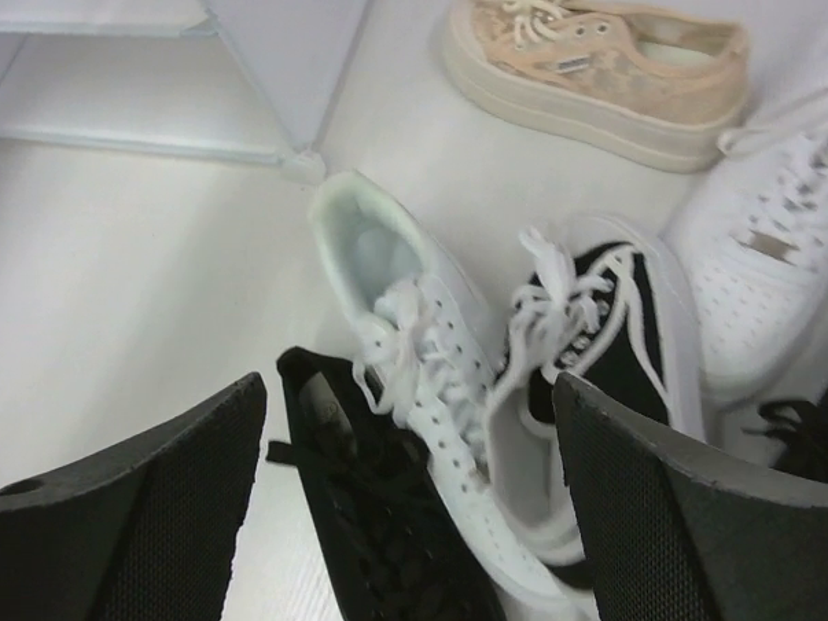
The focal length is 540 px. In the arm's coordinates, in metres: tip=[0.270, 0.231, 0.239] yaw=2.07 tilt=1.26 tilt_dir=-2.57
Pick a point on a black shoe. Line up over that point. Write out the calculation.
Black shoe: at (408, 581)
Where the gripper would land: (473, 458)
Error right in the picture: about -0.042 m
Error up in the picture: about -0.062 m
Picture right, in the arm's axes = (cos(yaw), sin(yaw)) = (cos(2.07), sin(2.07)) = (-0.479, 0.878)
Picture up, in the arm's axes = (-sin(yaw), cos(yaw)) = (-0.878, -0.479)
Move = error right * picture right + error up * picture up = -0.042 * (-0.479, 0.878) + (-0.062) * (-0.878, -0.479) = (0.075, -0.007) m
New position = tip + move = (0.270, 0.231) + (0.075, -0.007) = (0.345, 0.224) m
Length of the move = sqrt(0.075^2 + (-0.007)^2) = 0.075 m
Lined up to begin with (within 0.02 m)? 0.075 >= 0.02, so no
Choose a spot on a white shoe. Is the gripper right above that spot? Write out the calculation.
White shoe: at (762, 238)
Where the gripper would land: (473, 458)
Error right in the picture: about 0.170 m
Error up in the picture: about 0.113 m
Picture right, in the arm's axes = (cos(yaw), sin(yaw)) = (cos(2.07), sin(2.07)) = (-0.479, 0.878)
Picture up, in the arm's axes = (-sin(yaw), cos(yaw)) = (-0.878, -0.479)
Move = error right * picture right + error up * picture up = 0.170 * (-0.479, 0.878) + 0.113 * (-0.878, -0.479) = (-0.181, 0.095) m
New position = tip + move = (0.270, 0.231) + (-0.181, 0.095) = (0.089, 0.326) m
Length of the move = sqrt((-0.181)^2 + 0.095^2) = 0.204 m
Lined up (within 0.02 m)? 0.204 >= 0.02, so no
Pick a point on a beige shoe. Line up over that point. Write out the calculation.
Beige shoe: at (643, 83)
Where the gripper would land: (473, 458)
Error right in the picture: about 0.127 m
Error up in the picture: about 0.238 m
Picture right, in the arm's axes = (cos(yaw), sin(yaw)) = (cos(2.07), sin(2.07)) = (-0.479, 0.878)
Picture up, in the arm's axes = (-sin(yaw), cos(yaw)) = (-0.878, -0.479)
Move = error right * picture right + error up * picture up = 0.127 * (-0.479, 0.878) + 0.238 * (-0.878, -0.479) = (-0.270, -0.002) m
New position = tip + move = (0.270, 0.231) + (-0.270, -0.002) = (0.000, 0.229) m
Length of the move = sqrt((-0.270)^2 + (-0.002)^2) = 0.270 m
Lined up to begin with (within 0.02 m)? 0.270 >= 0.02, so no
